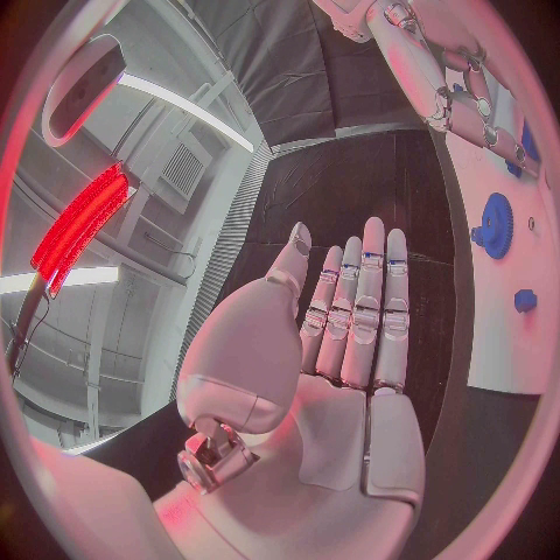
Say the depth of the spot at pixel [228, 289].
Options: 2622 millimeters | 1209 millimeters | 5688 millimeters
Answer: 1209 millimeters
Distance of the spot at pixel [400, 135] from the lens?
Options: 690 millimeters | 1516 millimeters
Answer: 690 millimeters
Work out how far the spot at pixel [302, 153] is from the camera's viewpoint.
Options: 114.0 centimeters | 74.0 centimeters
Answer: 114.0 centimeters
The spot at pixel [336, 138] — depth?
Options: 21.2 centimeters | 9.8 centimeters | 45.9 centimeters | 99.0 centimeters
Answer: 99.0 centimeters
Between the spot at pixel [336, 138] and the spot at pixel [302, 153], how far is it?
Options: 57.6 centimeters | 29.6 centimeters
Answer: 29.6 centimeters
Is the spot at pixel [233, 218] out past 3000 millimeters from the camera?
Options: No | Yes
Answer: No
